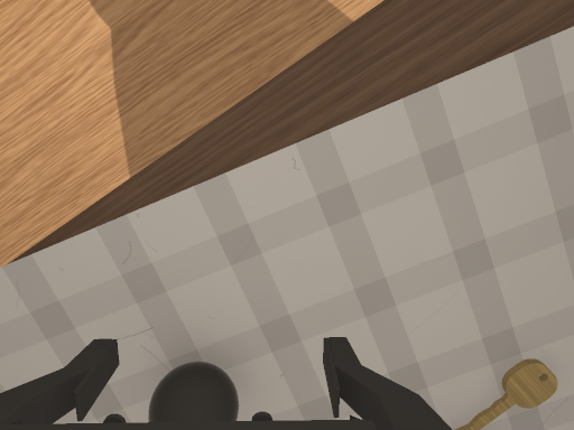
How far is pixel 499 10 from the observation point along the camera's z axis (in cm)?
14.8

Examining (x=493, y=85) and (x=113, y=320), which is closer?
(x=493, y=85)

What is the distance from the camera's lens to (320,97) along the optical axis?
0.154m

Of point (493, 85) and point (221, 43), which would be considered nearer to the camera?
point (493, 85)

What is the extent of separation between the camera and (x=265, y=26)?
2.528 ft

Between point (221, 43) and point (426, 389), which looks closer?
point (426, 389)

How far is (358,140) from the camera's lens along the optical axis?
0.156 meters

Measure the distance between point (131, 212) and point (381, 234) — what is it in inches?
4.07

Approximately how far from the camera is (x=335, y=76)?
0.500 ft

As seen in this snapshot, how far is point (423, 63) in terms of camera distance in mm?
152

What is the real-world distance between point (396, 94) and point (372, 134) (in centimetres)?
1.8

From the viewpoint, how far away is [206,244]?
0.165m

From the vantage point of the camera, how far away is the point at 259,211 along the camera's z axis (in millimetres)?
162

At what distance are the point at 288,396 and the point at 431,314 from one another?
7.5 centimetres

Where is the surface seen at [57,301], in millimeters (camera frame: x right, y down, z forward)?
(-98, 37, 170)

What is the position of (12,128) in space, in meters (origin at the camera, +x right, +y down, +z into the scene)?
(-0.560, -0.177, 0.809)

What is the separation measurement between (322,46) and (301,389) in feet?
0.484
